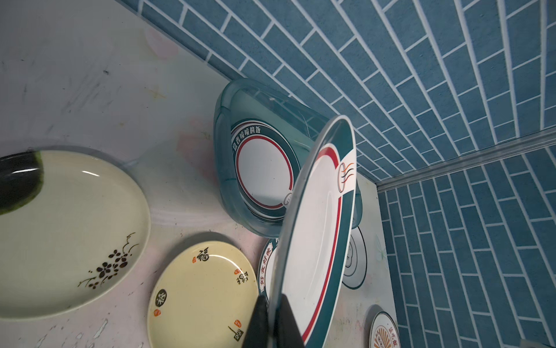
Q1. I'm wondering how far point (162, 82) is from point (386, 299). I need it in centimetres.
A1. ~79.5 centimetres

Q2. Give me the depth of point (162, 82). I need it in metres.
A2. ~0.319 metres

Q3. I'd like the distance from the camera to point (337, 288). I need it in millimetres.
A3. ~207 millimetres

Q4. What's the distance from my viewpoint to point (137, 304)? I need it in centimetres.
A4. ~22.8 centimetres

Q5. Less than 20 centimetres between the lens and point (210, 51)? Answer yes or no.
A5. No

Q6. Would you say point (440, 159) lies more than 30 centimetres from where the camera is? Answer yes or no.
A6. Yes

